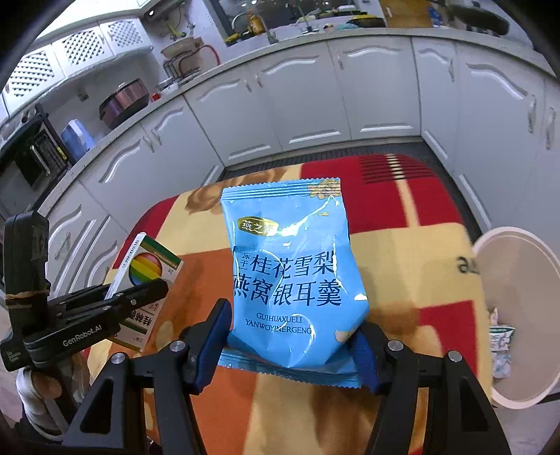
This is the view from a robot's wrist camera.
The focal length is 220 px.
- Checking: how far is point (237, 250) from my camera right now? Reply in plain English.
- The camera sees point (237, 250) at a depth of 4.5 inches.
- How much more depth does point (436, 126) have than point (374, 301)? Reply in plain English.
- The distance from the camera to point (436, 126) exceeds that to point (374, 301) by 23.3 inches.
- Camera-to-point (371, 312) range? Reply in plain English.
- The photo places point (371, 312) at a depth of 6.1 inches.
- Is the camera more than 20 inches away from point (163, 82)? (Y/N)
- Y
- Estimate the distance from the camera to point (122, 311). Reply in plain English.
- Point (122, 311) lies at roughly 4.8 inches from the camera.
- Between point (374, 301) and point (318, 125), how far is it? Reply in plain English.
- Point (374, 301) lies at a distance from point (318, 125) of about 49.6 inches.
